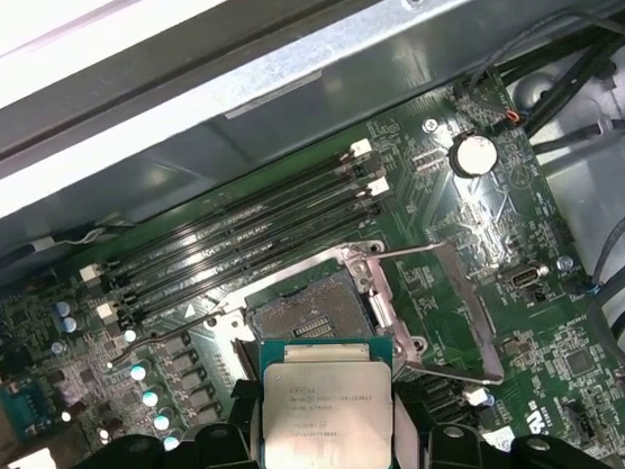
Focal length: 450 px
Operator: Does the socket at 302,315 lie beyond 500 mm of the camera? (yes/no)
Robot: No
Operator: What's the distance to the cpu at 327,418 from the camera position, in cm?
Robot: 14.6 cm
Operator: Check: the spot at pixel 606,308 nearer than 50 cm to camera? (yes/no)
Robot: Yes
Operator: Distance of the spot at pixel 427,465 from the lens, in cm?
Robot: 9.8 cm
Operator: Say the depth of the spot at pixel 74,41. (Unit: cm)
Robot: 25.0 cm
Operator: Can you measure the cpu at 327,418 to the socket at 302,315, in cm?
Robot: 9.2 cm
